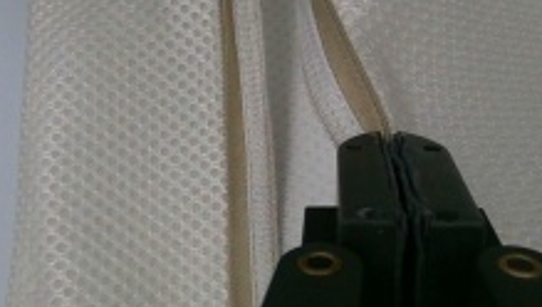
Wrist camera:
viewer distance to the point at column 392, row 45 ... 0.161 metres.
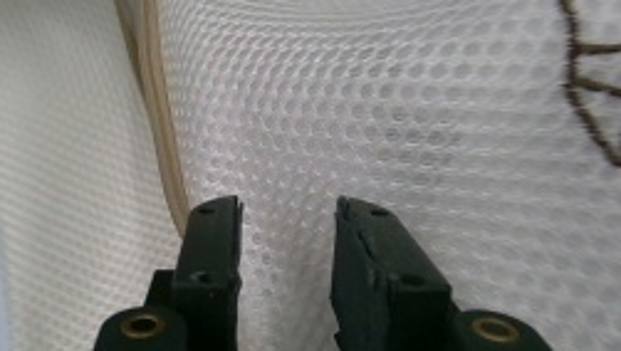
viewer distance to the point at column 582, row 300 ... 0.125 metres.
